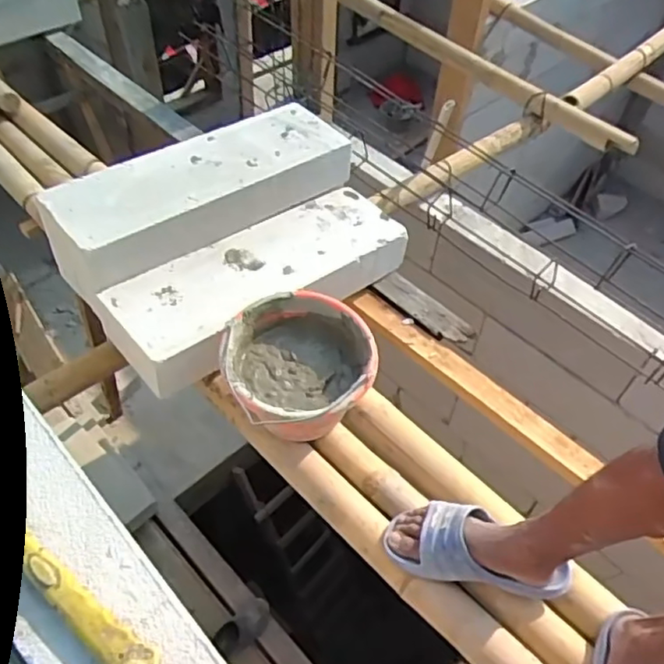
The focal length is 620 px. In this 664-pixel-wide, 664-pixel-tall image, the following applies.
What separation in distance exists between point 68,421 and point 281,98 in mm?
1601

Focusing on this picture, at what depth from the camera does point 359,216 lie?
126.6 centimetres

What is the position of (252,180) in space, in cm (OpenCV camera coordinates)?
(-14.7, -27.9, 114.3)

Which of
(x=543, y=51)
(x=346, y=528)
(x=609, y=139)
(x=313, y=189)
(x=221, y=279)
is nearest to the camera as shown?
(x=346, y=528)

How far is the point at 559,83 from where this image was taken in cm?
255.7

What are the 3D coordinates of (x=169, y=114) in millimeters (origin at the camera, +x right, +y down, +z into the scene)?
(-421, -564, 1609)

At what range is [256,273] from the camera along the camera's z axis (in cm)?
113.1

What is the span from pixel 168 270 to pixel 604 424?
1121 mm

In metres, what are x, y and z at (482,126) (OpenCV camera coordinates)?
(0.581, -0.795, 2.407)

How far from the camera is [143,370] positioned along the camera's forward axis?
105.3cm

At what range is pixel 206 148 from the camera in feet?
3.934

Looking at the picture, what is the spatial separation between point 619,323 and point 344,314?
653 mm

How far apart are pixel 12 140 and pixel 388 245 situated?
1.017 m

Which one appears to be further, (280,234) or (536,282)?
(536,282)

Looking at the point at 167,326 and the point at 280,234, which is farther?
the point at 280,234

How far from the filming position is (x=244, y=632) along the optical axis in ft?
7.137

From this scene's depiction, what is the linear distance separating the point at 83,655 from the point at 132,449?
2.339m

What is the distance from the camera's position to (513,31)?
217.2 cm

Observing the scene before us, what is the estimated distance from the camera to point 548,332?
1535 mm

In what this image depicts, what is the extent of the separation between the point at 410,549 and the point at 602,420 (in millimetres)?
848

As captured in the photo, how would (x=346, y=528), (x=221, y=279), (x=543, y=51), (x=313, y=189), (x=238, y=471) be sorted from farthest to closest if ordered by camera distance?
(x=238, y=471) > (x=543, y=51) > (x=313, y=189) > (x=221, y=279) > (x=346, y=528)

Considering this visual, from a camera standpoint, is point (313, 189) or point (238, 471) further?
point (238, 471)

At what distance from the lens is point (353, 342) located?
1002 mm
